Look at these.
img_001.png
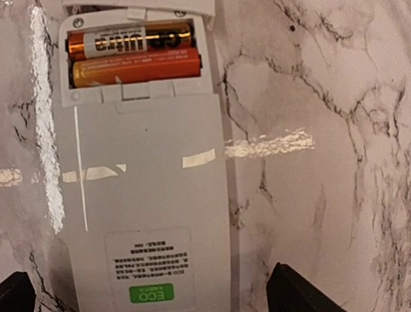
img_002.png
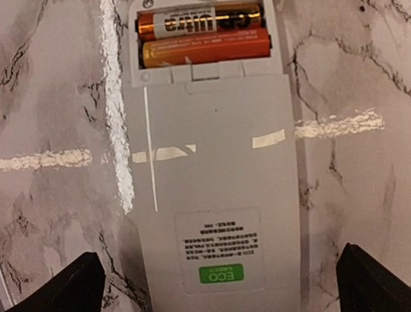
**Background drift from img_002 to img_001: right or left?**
left

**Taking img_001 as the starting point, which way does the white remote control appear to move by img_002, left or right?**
right

